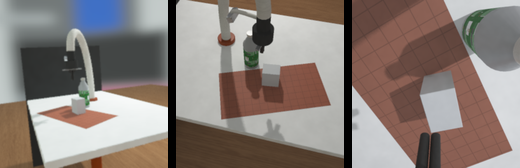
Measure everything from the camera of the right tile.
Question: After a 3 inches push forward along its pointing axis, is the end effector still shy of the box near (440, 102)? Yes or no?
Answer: Yes

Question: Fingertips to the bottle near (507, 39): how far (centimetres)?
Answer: 11.4 centimetres

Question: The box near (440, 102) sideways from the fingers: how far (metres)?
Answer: Right by 0.010 metres

